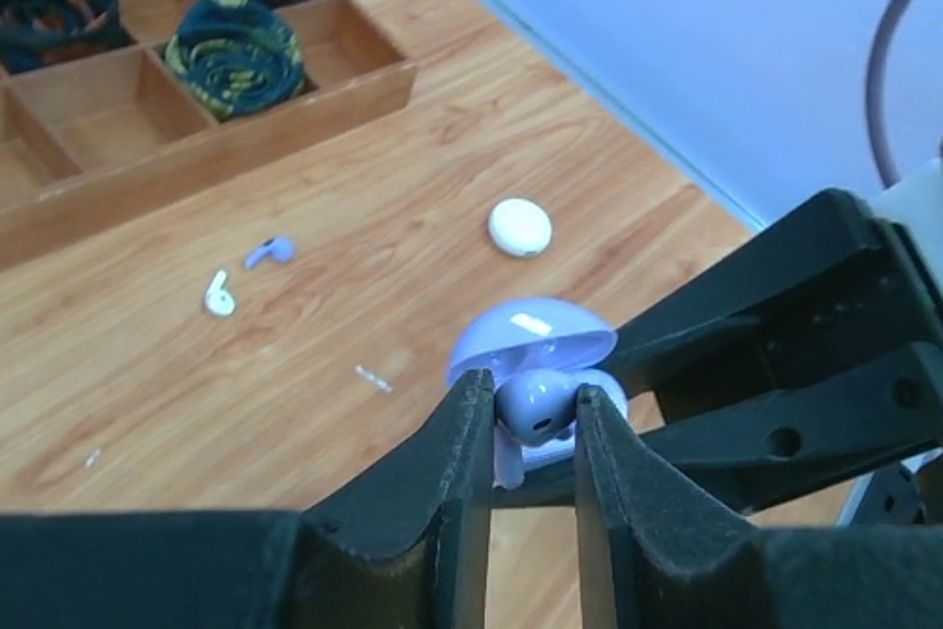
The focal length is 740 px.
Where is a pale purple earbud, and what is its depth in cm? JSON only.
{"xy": [536, 400], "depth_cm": 14.2}
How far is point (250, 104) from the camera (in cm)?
49.2
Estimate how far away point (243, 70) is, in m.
0.51
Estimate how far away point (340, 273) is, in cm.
49.6
